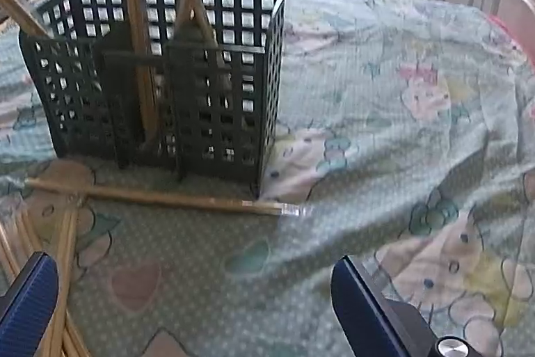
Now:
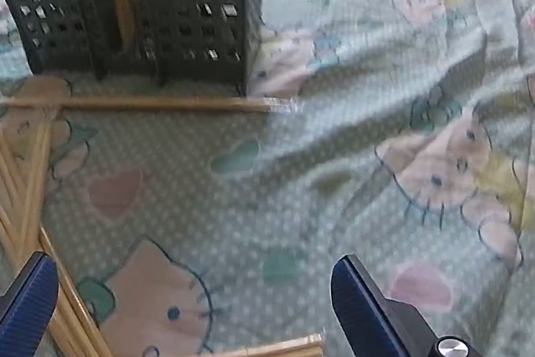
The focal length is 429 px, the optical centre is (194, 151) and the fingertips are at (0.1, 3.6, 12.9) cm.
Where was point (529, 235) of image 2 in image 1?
[510, 332]
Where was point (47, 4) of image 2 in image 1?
[75, 93]
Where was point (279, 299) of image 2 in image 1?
out of view
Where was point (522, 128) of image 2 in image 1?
[514, 227]
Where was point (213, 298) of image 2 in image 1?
out of view
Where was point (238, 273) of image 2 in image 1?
out of view
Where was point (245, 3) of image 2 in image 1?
[263, 113]
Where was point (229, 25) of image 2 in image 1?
[247, 132]
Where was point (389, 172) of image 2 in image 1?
[386, 276]
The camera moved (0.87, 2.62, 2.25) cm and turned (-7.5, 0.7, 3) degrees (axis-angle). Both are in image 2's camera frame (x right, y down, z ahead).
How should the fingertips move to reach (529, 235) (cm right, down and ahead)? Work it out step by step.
In image 1: (510, 332)
Lens distortion: too large to triangulate
Depth ≈ 17.4 cm
Right of the camera ≈ 17.9 cm
Down from the camera ≈ 4.5 cm
Offset = (right, down, depth) - fingertips = (17.9, 4.5, 17.4) - (0.1, 3.6, 12.9) = (17.8, 0.9, 4.5) cm
Between the fingers? no
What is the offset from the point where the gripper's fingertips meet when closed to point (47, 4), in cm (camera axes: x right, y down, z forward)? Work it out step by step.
In image 1: (75, 93)
Lens distortion: too large to triangulate
Depth ≈ 27.0 cm
Right of the camera ≈ -10.1 cm
Down from the camera ≈ -10.1 cm
Offset = (right, down, depth) - fingertips = (-10.1, -10.1, 27.0) - (0.1, 3.6, 12.9) = (-10.2, -13.7, 14.1) cm
Between the fingers? no
